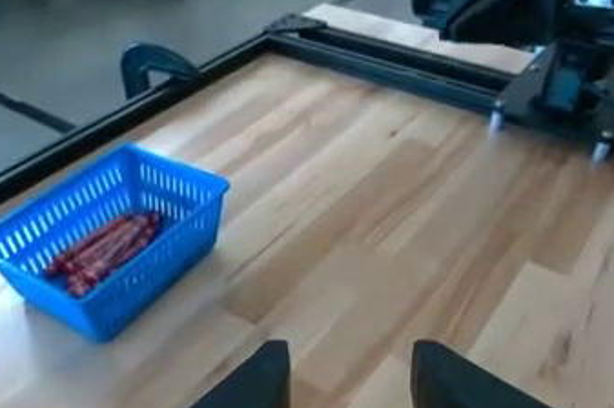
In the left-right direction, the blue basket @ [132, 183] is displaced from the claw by 6.1 inches left.
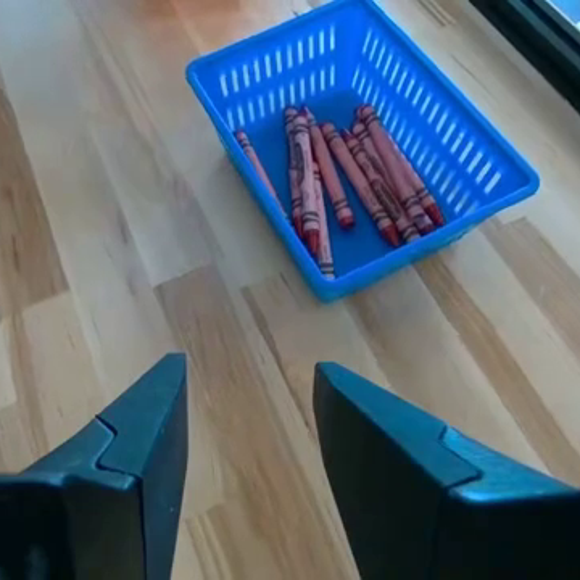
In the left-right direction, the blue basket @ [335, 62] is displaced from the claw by 2.4 inches right.
